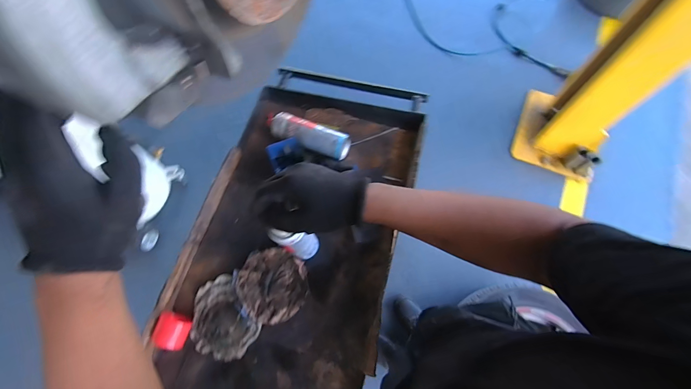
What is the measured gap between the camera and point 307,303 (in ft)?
2.19

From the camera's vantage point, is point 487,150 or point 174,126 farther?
point 487,150

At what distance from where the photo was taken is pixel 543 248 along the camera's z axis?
32.1 cm

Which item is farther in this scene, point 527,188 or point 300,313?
point 527,188

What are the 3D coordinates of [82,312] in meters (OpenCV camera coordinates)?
(-0.206, 0.092, 0.240)

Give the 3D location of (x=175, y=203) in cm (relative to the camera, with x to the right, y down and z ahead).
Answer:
(-86.2, 4.3, 155.2)

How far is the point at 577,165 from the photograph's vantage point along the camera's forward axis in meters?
1.48

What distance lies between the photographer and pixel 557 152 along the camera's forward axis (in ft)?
4.86

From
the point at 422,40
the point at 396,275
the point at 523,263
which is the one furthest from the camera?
the point at 422,40

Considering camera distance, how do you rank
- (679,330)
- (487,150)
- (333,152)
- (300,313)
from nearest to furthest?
(679,330), (300,313), (333,152), (487,150)

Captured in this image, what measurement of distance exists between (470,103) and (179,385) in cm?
191.8

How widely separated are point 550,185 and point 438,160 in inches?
27.20

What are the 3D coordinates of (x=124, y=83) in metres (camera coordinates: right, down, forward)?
(-0.103, -0.052, 0.142)

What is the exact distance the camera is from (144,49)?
0.14m

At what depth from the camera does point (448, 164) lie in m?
2.00

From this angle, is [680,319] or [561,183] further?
[561,183]

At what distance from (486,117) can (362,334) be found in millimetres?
1582

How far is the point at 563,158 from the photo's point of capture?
147.5cm

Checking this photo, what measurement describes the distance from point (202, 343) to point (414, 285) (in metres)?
0.93

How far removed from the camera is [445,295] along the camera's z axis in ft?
4.19

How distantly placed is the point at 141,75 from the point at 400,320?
4.419ft

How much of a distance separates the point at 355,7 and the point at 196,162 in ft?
4.88

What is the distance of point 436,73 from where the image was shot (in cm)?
203.2
